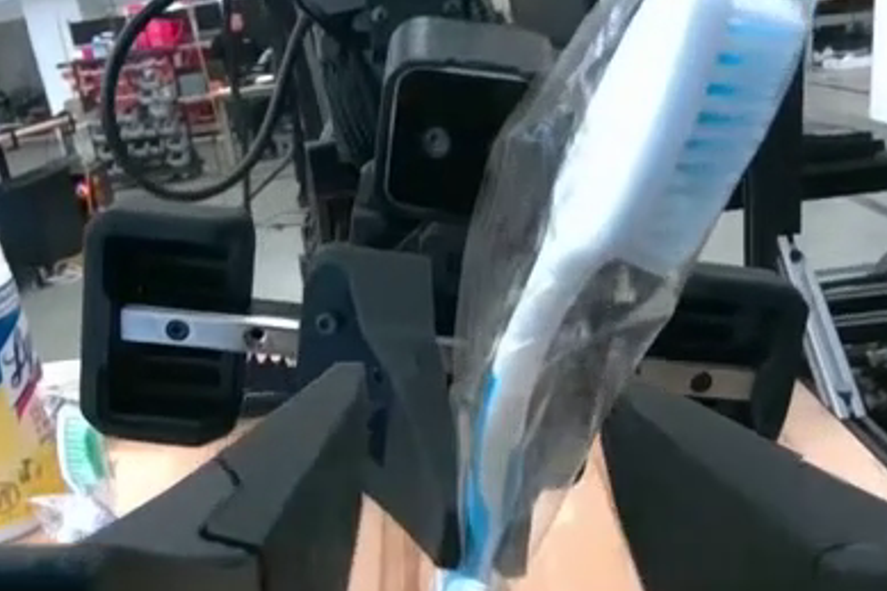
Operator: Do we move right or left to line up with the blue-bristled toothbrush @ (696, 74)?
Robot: Aligning the TCP with the blue-bristled toothbrush @ (696, 74) requires a shift to the right.
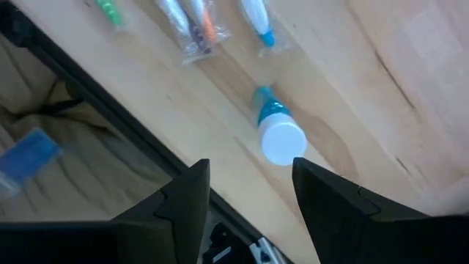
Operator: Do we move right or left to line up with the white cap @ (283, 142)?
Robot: Aligning the TCP with the white cap @ (283, 142) requires a shift to the right.
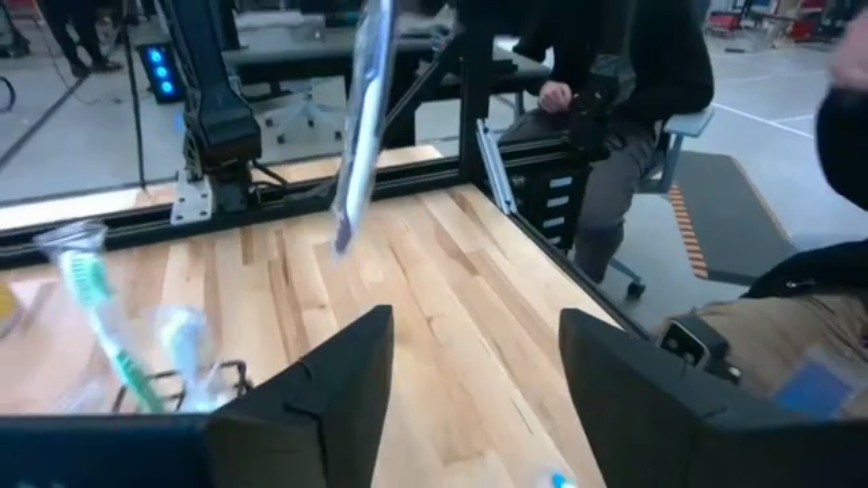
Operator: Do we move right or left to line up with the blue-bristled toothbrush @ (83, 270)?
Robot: Aligning the TCP with the blue-bristled toothbrush @ (83, 270) requires a shift to the left.
